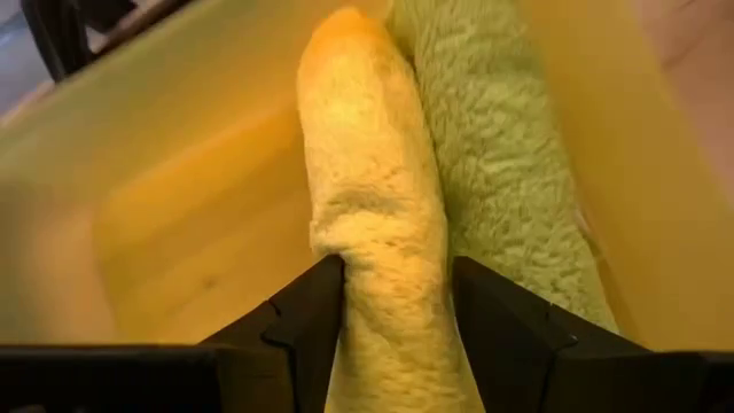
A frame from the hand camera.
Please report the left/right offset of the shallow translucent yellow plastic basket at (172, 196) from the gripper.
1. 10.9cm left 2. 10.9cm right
1
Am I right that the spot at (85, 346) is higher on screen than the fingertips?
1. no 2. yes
1
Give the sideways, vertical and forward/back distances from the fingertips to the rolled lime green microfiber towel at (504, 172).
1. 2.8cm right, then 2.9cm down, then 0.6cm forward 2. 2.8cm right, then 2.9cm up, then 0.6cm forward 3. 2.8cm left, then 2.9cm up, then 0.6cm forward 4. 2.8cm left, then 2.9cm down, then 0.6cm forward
2
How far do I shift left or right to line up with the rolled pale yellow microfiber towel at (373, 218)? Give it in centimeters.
0.9cm left
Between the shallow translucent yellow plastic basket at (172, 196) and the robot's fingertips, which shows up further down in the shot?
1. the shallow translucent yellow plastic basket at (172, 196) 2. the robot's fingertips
2
